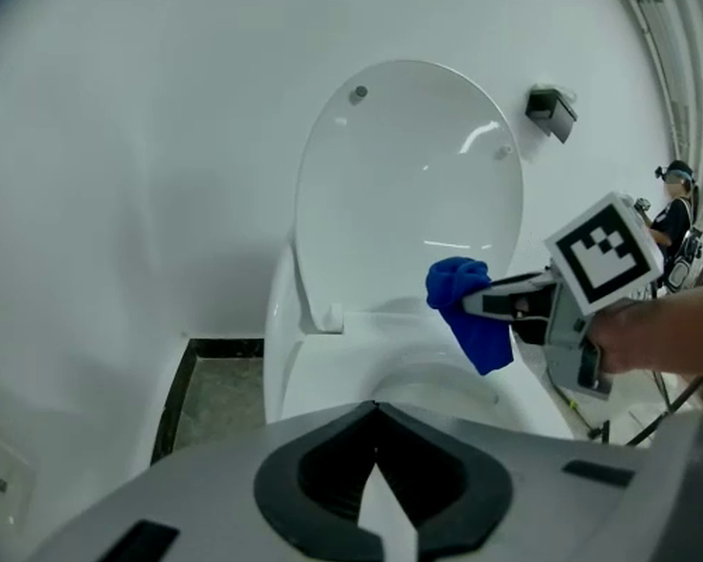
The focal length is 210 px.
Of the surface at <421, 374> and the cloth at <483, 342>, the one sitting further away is the surface at <421, 374>.
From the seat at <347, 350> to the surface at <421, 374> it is 14.8 cm.
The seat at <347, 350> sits 25.3 cm from the camera.
